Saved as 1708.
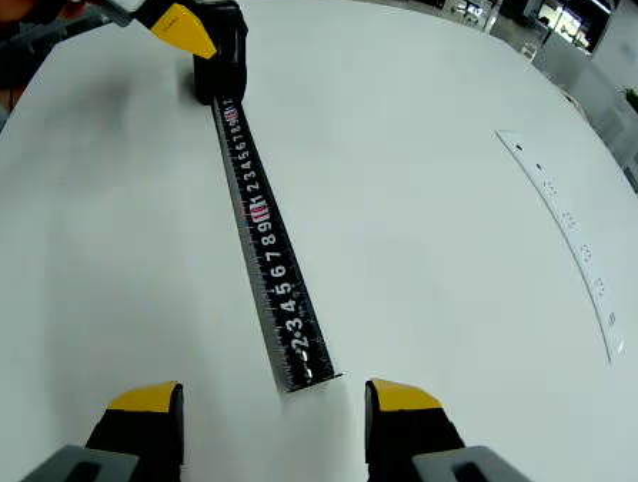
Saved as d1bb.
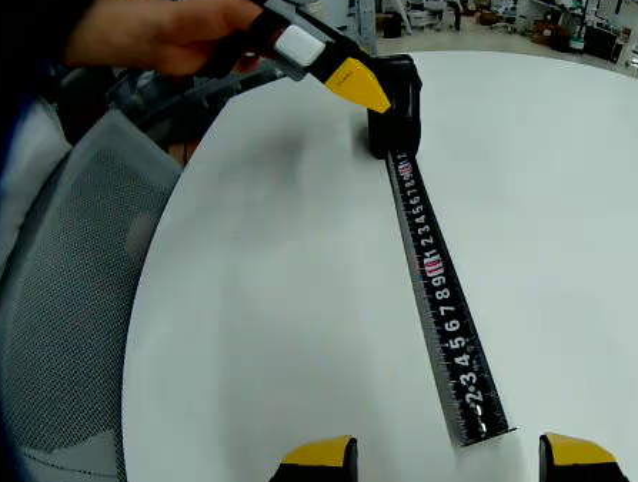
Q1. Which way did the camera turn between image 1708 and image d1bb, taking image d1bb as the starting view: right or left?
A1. right

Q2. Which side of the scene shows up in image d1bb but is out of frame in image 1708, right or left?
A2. left

